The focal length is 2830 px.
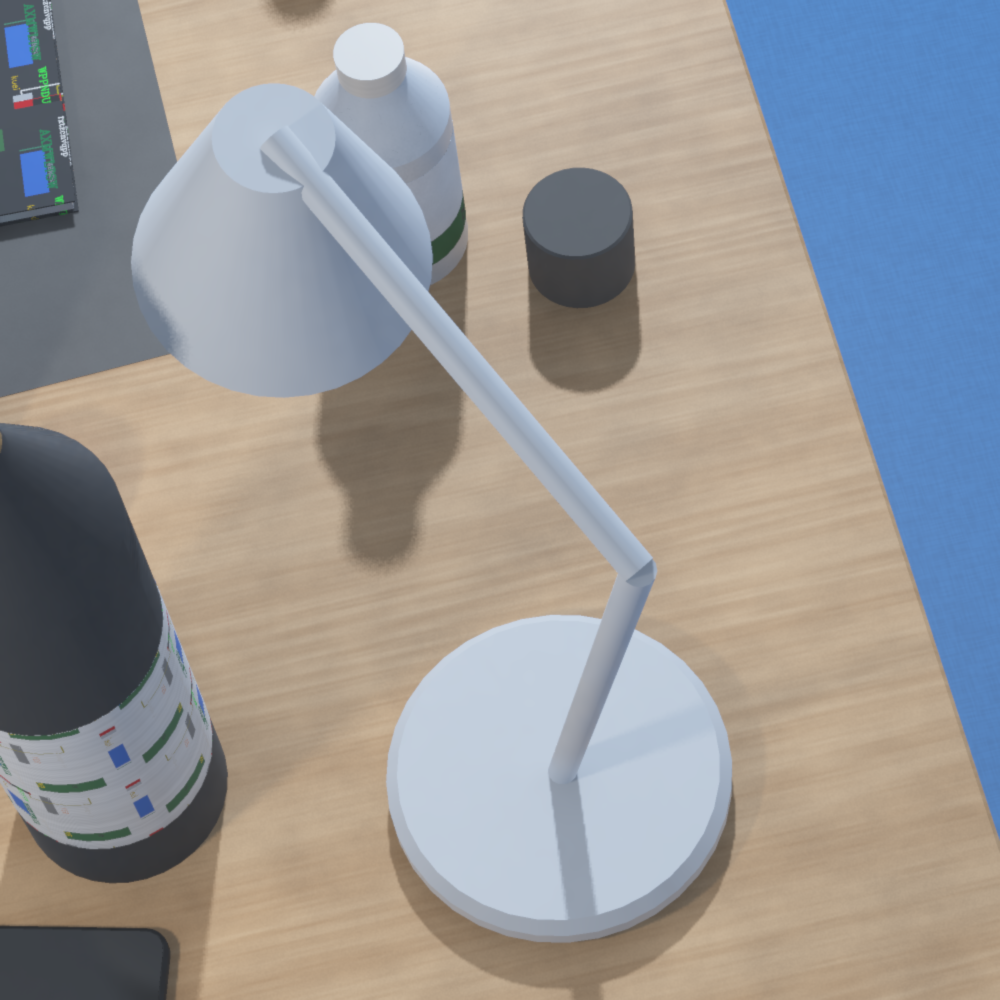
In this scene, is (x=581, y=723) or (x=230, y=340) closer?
(x=230, y=340)

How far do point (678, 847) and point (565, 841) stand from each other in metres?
0.046

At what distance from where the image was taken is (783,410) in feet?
4.149

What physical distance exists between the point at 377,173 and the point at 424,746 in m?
0.308

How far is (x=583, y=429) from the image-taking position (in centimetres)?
126.7

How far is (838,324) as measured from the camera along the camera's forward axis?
7.590 ft

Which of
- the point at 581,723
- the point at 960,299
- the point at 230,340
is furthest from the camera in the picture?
the point at 960,299

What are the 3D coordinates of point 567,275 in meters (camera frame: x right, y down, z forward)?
(0.030, -0.101, 1.273)

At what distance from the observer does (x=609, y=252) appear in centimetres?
126.3

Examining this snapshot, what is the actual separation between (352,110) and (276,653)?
23.6cm

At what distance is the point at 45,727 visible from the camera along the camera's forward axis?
3.407ft

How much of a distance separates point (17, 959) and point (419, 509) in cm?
26.2

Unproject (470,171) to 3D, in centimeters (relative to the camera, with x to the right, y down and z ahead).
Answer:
(-1.4, -15.5, 133.8)

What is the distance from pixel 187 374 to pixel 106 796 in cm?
26.0

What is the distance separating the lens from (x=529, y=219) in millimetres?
1271

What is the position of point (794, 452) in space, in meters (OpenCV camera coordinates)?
(0.130, -0.021, 1.254)

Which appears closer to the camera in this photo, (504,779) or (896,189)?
(504,779)

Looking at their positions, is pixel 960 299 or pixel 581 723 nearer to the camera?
pixel 581 723

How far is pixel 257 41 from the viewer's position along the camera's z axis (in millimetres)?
1383

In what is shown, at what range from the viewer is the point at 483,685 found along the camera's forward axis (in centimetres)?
119.2

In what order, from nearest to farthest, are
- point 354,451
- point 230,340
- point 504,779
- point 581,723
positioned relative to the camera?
point 230,340 → point 581,723 → point 504,779 → point 354,451

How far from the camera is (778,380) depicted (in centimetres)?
127.2

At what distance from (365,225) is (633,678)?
1.102 ft
